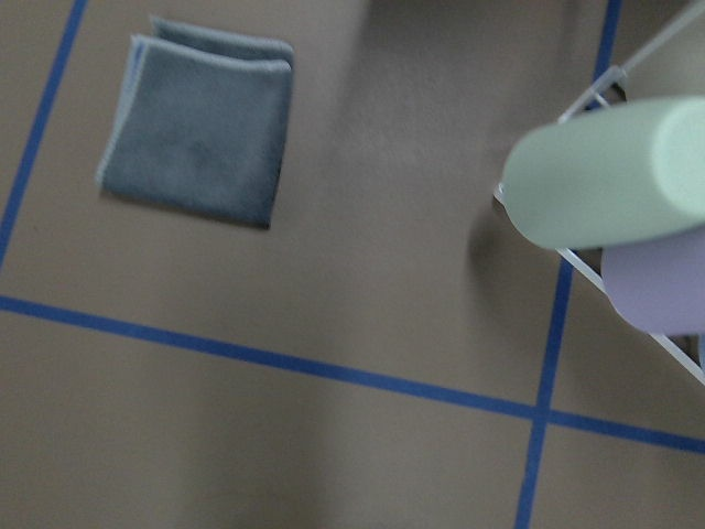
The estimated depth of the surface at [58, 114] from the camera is 375 millimetres.
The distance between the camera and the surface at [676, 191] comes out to 217 millimetres.
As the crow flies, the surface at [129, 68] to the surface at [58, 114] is 62 millimetres.
